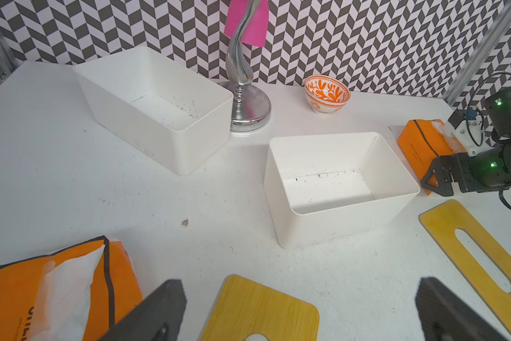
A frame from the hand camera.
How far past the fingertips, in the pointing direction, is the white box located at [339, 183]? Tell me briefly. The white box located at [339, 183]: 32.7 cm.
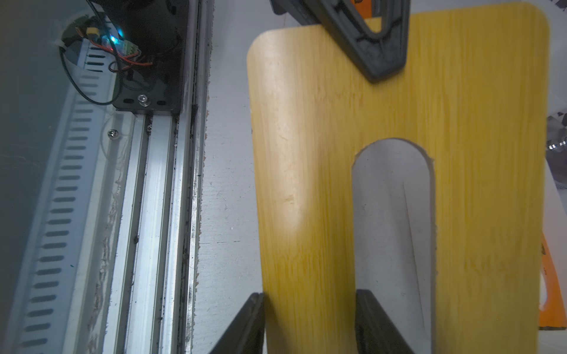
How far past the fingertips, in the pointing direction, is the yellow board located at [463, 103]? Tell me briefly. The yellow board: 2.8 cm.
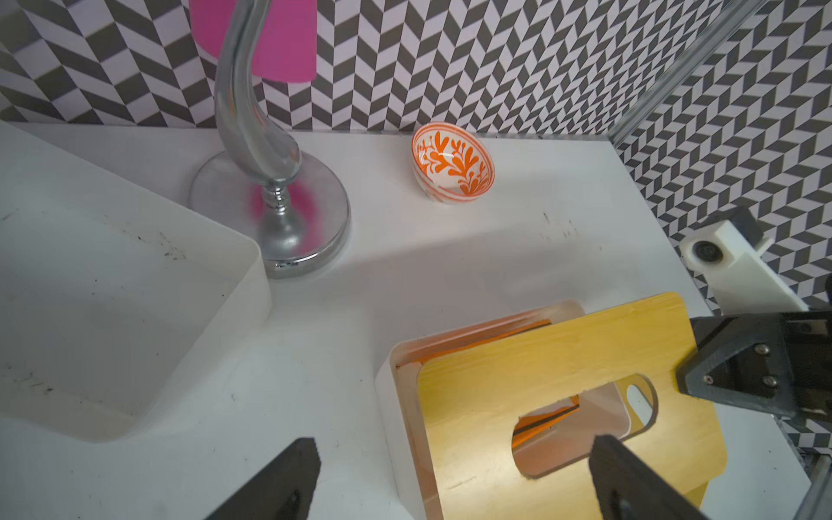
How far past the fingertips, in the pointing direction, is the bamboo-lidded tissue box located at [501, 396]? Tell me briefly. The bamboo-lidded tissue box: 6.3 cm.
